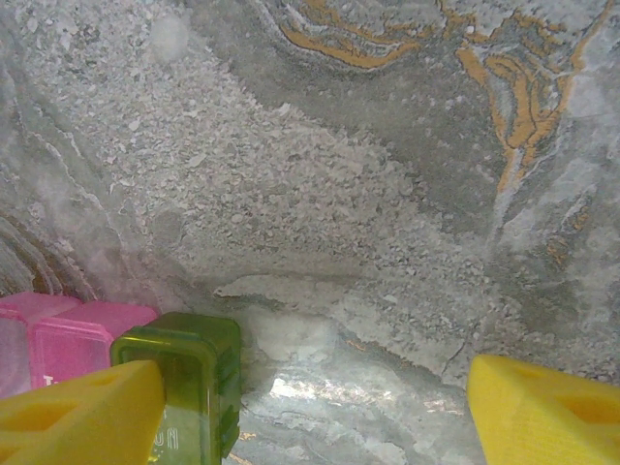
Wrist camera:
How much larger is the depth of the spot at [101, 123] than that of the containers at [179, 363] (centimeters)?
2.1 cm
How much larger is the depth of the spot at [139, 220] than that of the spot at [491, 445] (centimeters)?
3.4 cm
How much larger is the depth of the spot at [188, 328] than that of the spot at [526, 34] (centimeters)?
2.0 cm
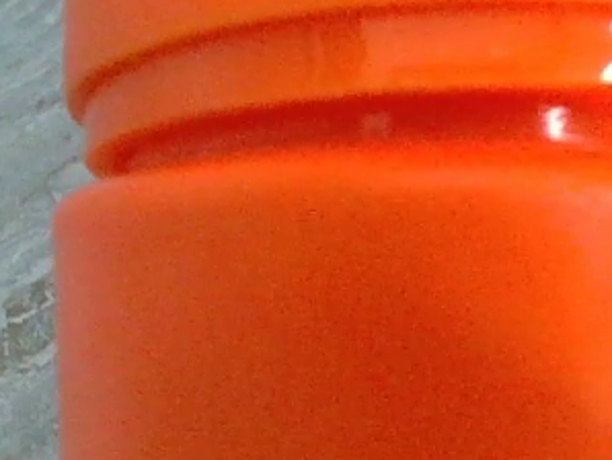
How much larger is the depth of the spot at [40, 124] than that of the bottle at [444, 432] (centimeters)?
43.2 cm
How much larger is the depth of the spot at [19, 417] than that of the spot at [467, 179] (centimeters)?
31.3 cm
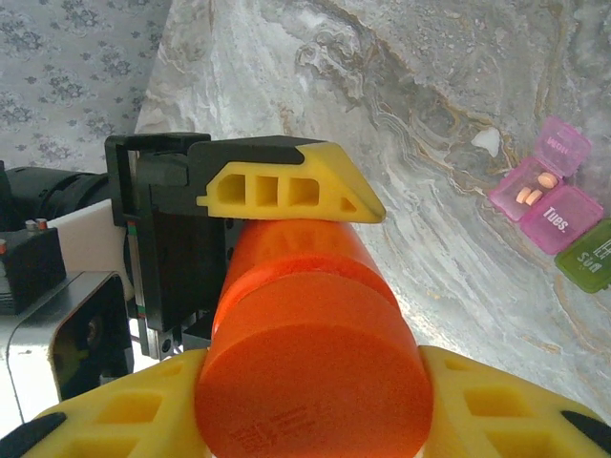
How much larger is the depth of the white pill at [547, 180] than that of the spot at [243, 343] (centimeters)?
16.8 cm
